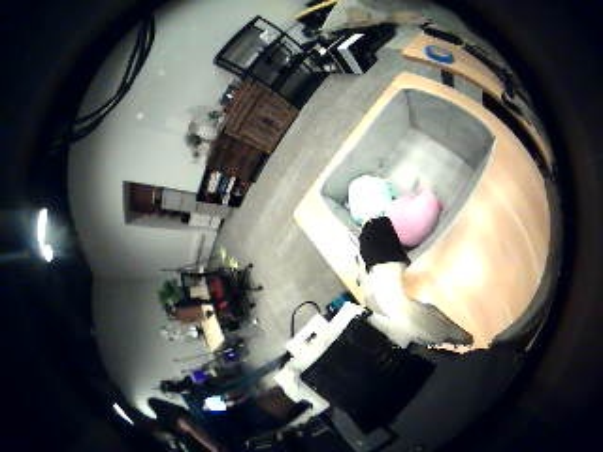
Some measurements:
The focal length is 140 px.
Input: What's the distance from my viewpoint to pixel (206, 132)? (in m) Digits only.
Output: 1.618
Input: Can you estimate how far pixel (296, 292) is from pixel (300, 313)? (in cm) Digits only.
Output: 23.4
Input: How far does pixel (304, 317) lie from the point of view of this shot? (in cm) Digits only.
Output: 133.9
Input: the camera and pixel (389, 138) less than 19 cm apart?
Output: Nope.
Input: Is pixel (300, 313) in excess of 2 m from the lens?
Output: Nope.
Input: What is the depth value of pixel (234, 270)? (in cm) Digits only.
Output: 238.3
